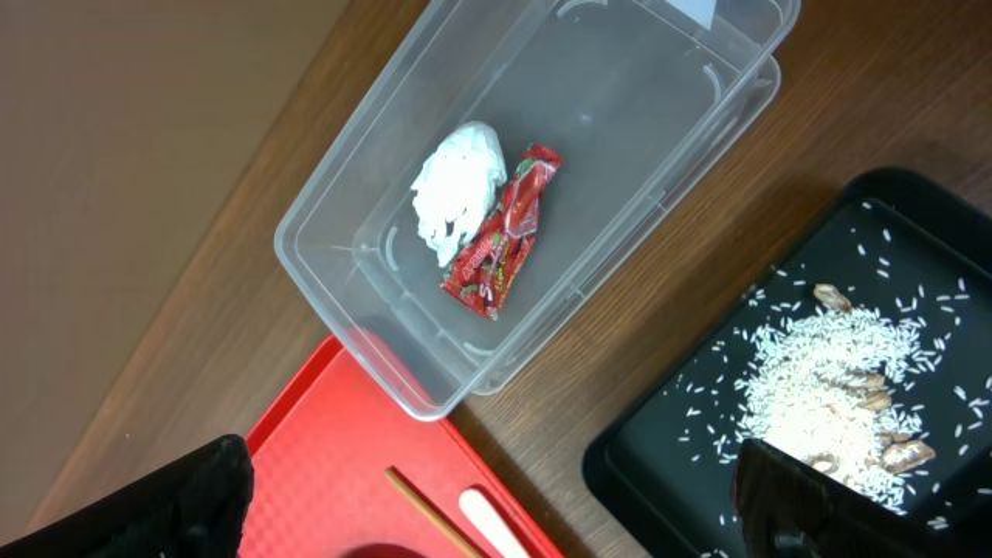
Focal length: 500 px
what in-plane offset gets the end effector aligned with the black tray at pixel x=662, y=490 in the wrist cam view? 4.7 inches to the right and 8.4 inches down.
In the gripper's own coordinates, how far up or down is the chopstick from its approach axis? 11.3 inches down.
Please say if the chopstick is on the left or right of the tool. Left.
